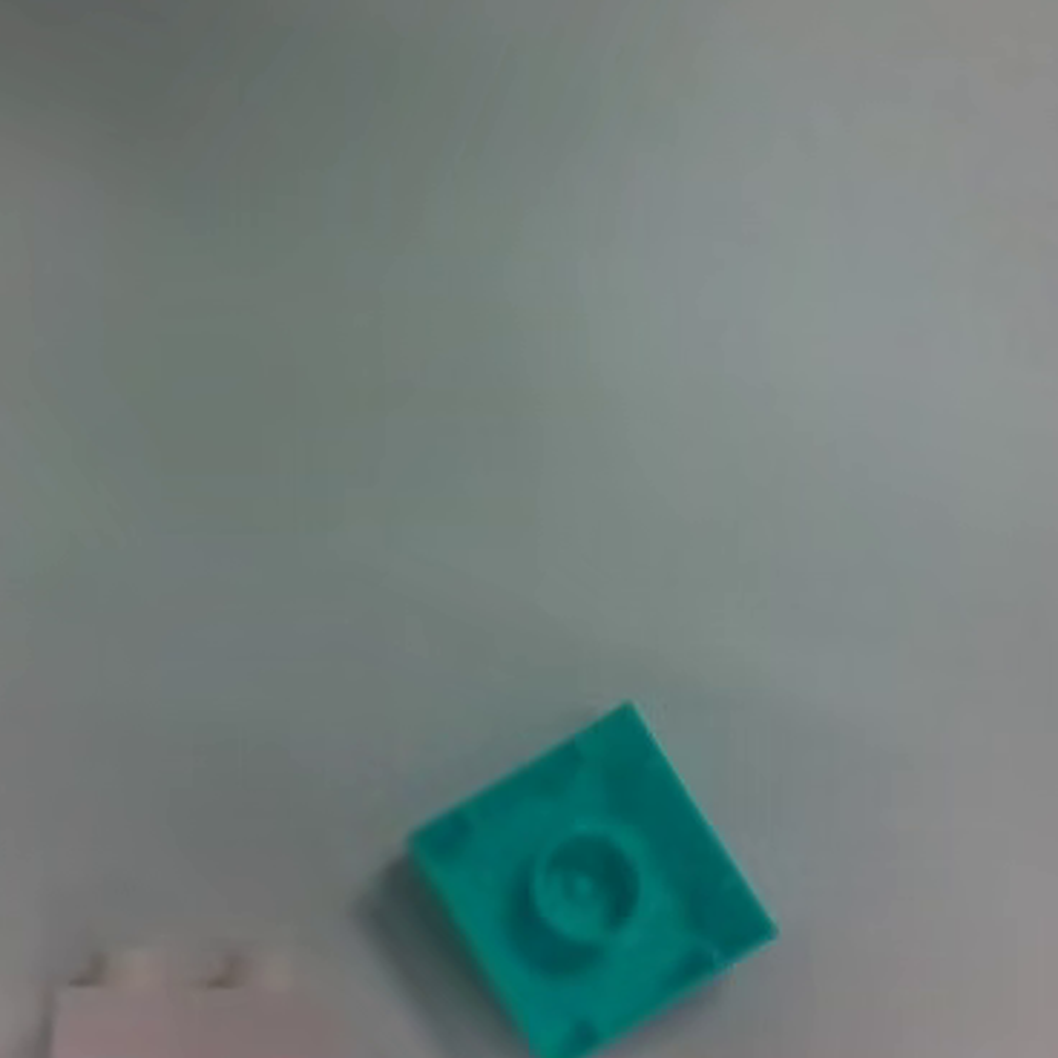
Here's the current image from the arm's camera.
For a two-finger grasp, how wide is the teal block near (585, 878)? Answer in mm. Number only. 32
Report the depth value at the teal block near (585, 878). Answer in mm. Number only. 208
